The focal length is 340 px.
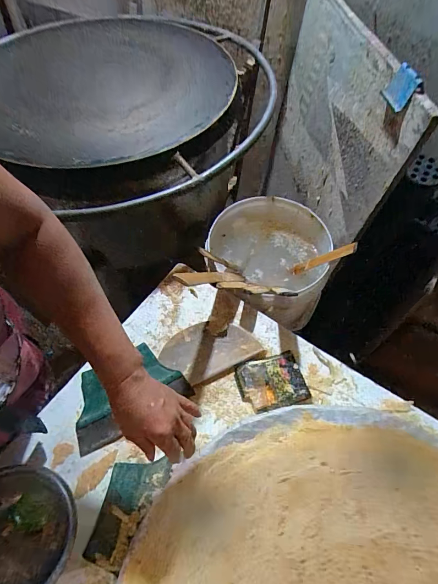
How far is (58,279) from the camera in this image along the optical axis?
0.365 metres

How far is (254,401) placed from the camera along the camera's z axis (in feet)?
1.901

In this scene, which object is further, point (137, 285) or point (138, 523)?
point (137, 285)

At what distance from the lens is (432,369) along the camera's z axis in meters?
1.001

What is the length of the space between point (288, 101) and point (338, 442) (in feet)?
3.383

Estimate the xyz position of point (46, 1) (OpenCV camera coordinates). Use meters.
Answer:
(-0.729, -1.227, 1.430)

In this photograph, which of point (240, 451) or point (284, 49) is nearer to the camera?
point (240, 451)

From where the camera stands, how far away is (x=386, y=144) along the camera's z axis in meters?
0.672

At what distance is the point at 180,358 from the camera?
60.5 cm

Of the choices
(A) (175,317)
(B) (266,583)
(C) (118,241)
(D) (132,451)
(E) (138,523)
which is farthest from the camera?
(C) (118,241)

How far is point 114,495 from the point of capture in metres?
0.500

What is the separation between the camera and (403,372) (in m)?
1.052

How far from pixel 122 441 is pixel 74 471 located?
0.266 feet

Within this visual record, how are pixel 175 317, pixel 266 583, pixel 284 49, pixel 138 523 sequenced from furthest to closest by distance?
pixel 284 49
pixel 175 317
pixel 138 523
pixel 266 583

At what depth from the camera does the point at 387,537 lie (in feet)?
1.514

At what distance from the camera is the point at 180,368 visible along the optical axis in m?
0.597

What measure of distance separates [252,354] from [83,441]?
12.42 inches

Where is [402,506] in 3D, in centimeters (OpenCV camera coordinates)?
(25.9, 30.3, 47.8)

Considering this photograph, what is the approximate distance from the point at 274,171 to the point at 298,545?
1.190 metres

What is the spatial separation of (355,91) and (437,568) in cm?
86.8

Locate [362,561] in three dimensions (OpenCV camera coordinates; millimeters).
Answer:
(192, 360, 452)

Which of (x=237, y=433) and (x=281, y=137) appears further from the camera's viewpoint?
(x=281, y=137)

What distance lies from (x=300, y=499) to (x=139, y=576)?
0.236 meters
